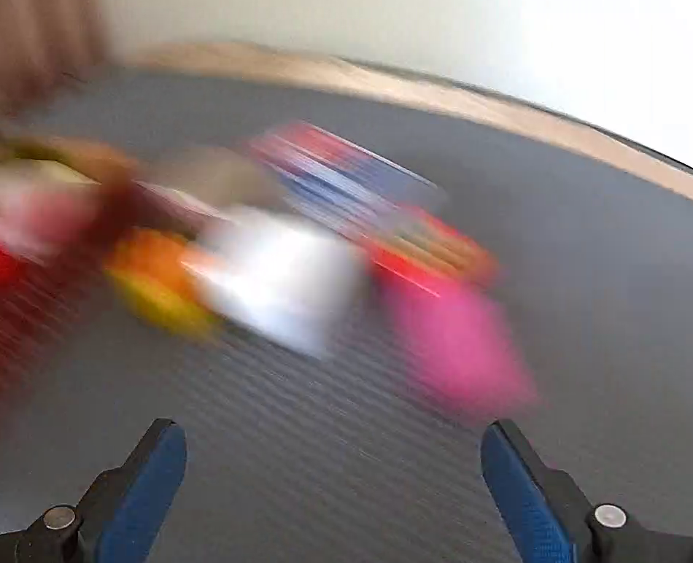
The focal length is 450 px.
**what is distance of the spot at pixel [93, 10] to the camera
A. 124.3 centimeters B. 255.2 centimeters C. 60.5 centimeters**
C

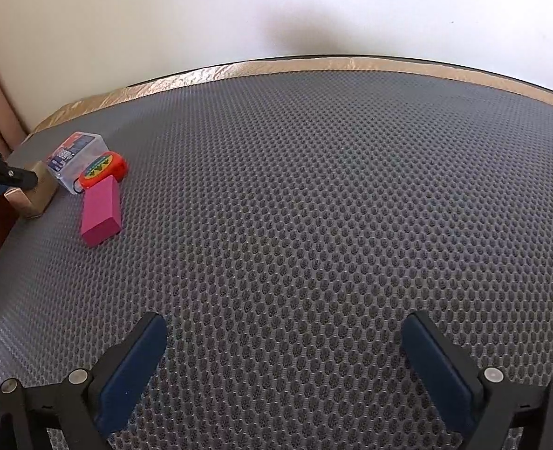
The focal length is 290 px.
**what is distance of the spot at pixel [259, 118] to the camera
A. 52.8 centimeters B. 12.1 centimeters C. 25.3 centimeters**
C

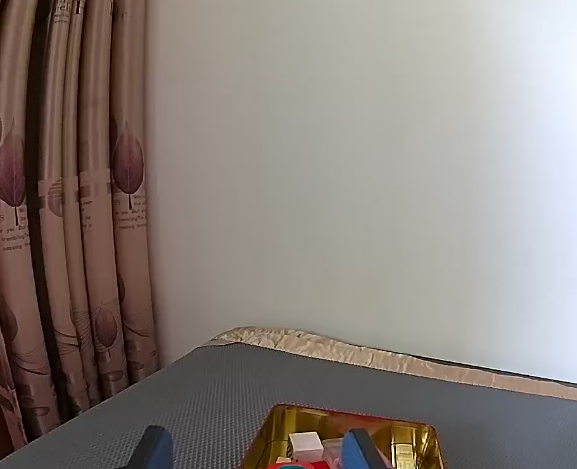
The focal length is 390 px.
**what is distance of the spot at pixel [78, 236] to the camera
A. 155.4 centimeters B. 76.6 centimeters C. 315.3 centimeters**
B

